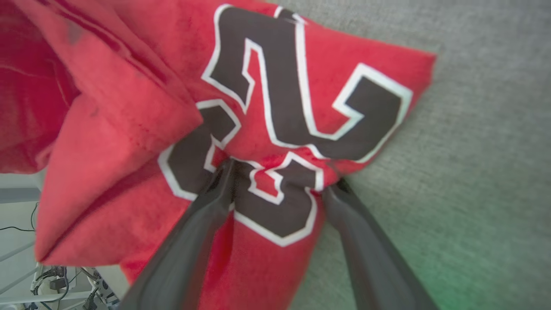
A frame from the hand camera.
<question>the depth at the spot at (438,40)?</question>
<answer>6.1 cm</answer>
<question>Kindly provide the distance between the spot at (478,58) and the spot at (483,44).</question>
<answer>0.4 cm</answer>
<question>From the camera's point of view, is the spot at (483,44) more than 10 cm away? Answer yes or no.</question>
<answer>No</answer>
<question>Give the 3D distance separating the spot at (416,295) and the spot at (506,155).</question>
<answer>4.6 cm</answer>
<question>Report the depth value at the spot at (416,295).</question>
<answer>5.1 cm</answer>
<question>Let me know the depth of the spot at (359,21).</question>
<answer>7.3 cm</answer>
